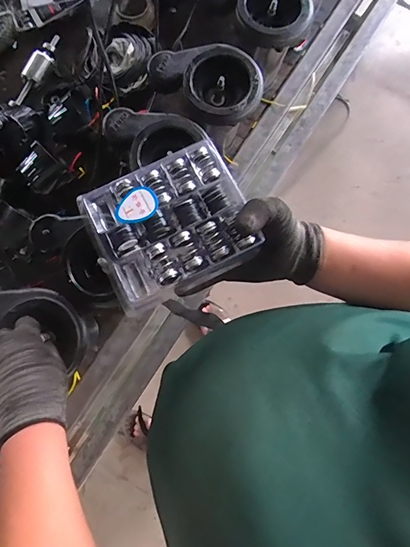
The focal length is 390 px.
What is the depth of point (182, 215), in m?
0.41
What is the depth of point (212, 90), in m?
0.57
